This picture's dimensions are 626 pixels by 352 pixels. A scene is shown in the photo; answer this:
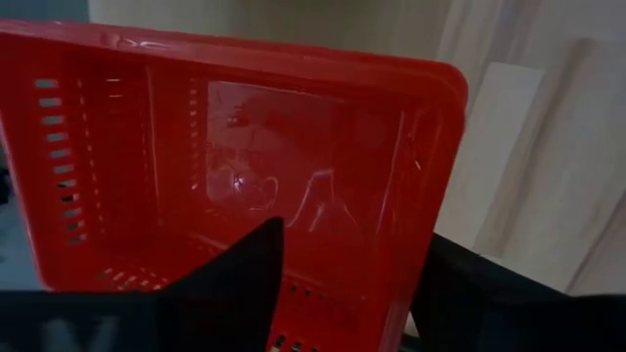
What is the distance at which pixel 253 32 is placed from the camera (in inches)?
11.98

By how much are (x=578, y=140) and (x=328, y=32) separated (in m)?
0.232

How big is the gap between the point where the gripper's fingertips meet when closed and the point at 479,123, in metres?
0.226

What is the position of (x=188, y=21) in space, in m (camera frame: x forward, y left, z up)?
(0.317, 0.128, 0.160)

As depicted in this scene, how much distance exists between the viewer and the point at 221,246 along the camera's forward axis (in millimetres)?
228

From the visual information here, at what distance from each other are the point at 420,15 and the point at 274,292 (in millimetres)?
261

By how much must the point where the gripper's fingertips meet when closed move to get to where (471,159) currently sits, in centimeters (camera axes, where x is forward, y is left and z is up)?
(18.0, -13.4, 3.7)

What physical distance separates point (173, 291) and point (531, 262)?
0.350 meters

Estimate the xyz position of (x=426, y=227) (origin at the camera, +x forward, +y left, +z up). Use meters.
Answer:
(0.082, -0.029, -0.012)

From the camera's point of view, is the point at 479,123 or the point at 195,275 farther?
the point at 479,123

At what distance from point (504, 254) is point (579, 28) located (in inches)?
8.00

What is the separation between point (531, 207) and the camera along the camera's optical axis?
29.0 cm

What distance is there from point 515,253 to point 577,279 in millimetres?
60

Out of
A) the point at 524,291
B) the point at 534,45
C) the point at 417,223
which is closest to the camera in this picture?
the point at 524,291

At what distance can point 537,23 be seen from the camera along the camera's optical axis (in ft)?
0.796

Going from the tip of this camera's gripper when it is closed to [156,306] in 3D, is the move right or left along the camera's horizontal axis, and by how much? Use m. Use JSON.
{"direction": "left", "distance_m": 0.027}

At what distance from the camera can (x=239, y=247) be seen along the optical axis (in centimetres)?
7.8

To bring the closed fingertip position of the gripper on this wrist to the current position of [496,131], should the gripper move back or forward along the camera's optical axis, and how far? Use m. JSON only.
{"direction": "forward", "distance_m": 0.166}

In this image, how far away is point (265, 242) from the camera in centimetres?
8.2

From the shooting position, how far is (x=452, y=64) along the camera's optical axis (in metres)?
0.268

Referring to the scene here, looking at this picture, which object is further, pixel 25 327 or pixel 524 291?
pixel 524 291

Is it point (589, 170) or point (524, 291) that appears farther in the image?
point (589, 170)

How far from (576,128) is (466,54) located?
0.110 m

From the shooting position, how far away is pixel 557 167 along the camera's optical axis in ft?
0.894

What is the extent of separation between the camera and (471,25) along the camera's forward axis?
0.255 m

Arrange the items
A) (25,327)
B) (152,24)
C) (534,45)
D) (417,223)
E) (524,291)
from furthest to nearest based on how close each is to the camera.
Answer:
(152,24)
(534,45)
(417,223)
(524,291)
(25,327)

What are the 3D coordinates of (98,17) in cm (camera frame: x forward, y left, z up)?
(33.9, 23.5, 17.6)
